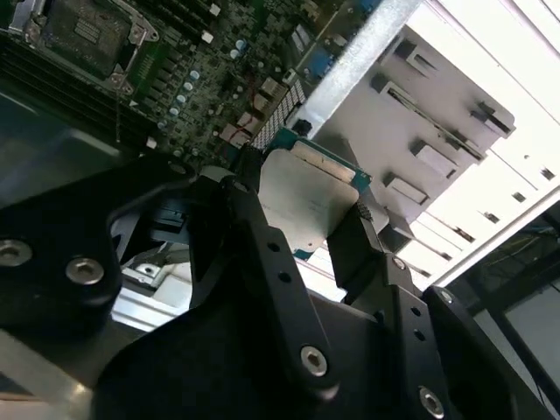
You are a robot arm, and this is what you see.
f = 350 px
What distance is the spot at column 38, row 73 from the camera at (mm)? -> 309 millimetres
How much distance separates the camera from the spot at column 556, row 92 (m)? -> 0.363 metres
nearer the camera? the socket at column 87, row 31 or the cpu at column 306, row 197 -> the cpu
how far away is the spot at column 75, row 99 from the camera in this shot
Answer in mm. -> 324 millimetres
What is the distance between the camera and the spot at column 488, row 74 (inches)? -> 13.7 inches
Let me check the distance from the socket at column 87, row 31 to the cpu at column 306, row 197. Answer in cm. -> 27.1 centimetres
